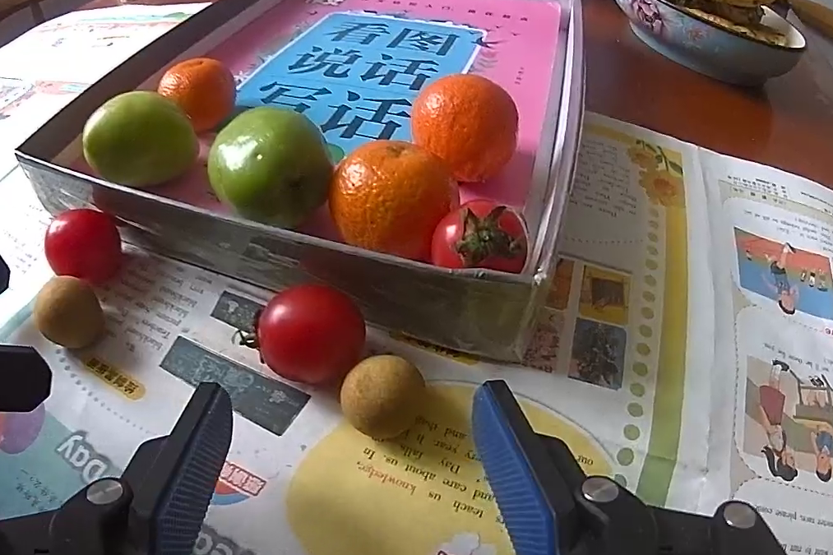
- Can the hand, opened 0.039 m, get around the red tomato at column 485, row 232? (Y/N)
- Y
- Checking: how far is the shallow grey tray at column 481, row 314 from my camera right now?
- 0.138 m
